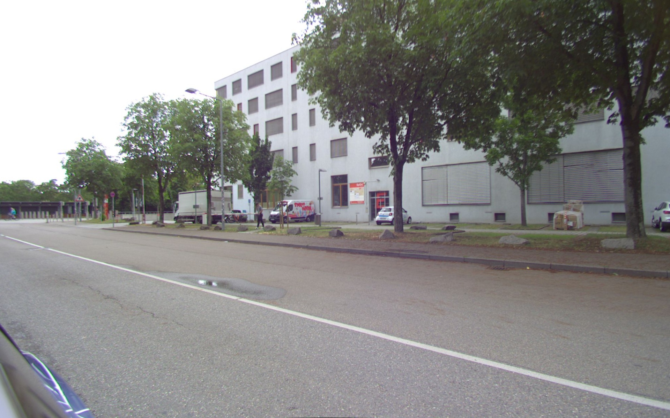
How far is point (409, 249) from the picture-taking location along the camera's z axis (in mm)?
11852

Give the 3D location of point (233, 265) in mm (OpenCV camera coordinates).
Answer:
(-2725, 1613, 9912)

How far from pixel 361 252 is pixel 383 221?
17.2 meters

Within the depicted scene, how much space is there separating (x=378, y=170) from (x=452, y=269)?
26.1 m

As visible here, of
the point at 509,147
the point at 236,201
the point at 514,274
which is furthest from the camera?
the point at 236,201

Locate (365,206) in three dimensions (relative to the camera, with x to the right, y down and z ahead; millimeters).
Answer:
(3648, -173, 35171)

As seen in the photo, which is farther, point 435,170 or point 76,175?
point 76,175

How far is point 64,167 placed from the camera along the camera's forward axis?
45.8 metres

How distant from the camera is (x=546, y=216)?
2512 cm

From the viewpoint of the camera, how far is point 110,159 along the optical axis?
42.3m

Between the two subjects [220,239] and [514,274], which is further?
[220,239]

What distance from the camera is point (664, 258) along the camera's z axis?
8283mm

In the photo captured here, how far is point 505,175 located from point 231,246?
18.6 m

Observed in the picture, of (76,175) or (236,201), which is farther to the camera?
(236,201)

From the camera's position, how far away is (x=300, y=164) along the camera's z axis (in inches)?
1620

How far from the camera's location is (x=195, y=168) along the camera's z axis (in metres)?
27.4

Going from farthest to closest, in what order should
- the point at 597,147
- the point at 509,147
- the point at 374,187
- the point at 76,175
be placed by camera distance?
the point at 76,175 → the point at 374,187 → the point at 597,147 → the point at 509,147

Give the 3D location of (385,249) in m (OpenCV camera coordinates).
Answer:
(1.90, 1.40, 11.97)

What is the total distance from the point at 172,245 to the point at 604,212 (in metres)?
26.5

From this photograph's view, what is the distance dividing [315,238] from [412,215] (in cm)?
1723

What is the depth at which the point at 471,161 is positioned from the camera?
2849 centimetres

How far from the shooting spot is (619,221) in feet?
74.6

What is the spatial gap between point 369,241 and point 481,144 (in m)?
14.3
